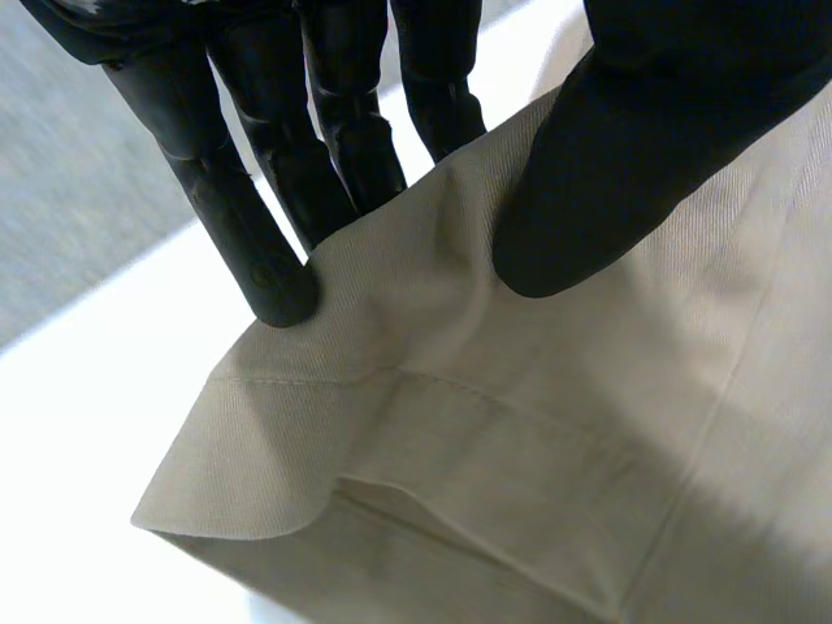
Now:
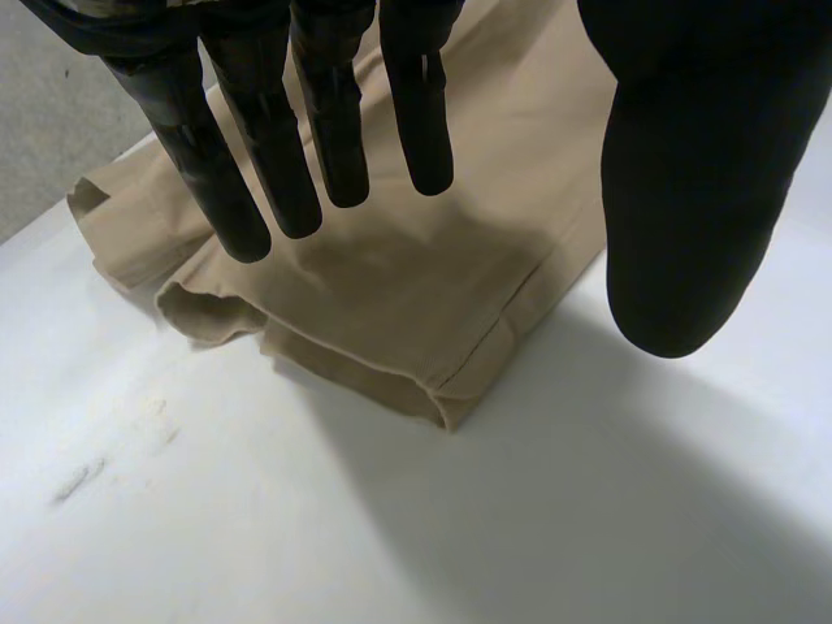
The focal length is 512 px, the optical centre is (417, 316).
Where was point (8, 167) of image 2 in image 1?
[54, 245]
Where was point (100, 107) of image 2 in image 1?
[160, 182]
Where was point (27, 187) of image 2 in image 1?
[71, 267]
